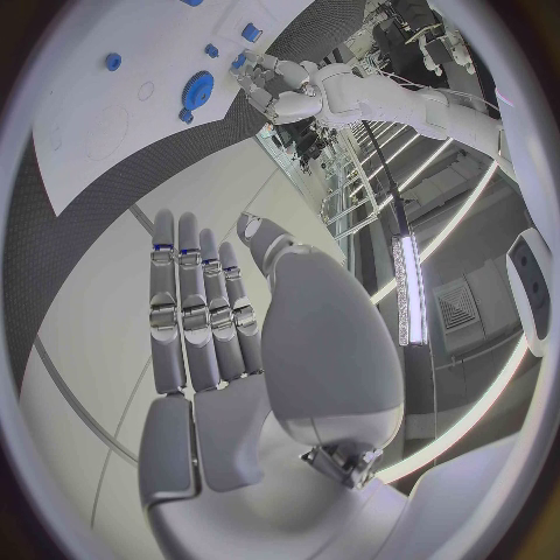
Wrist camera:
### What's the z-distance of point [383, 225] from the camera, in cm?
~248 cm

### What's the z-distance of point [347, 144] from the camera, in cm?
~96 cm

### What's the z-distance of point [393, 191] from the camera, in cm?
~53 cm

